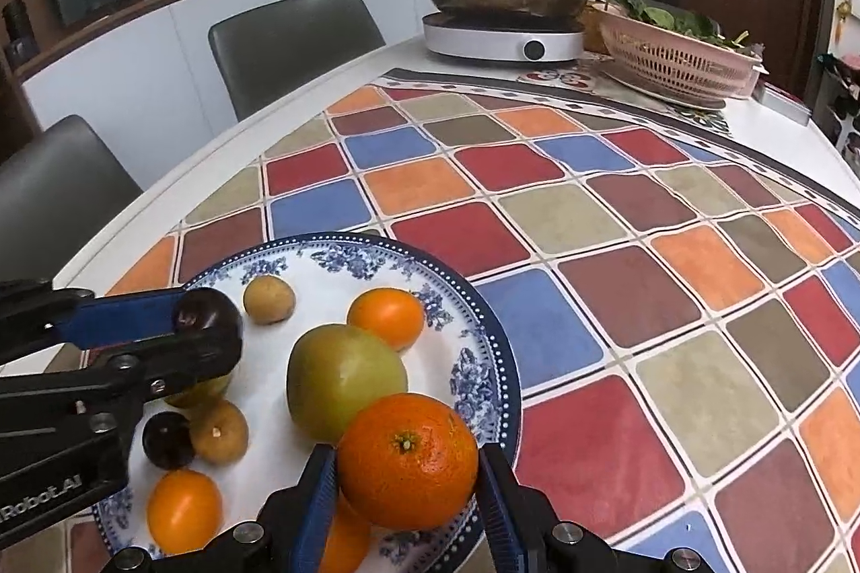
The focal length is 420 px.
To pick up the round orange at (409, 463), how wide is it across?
In reality, the round orange at (409, 463) is 3.9 cm wide.
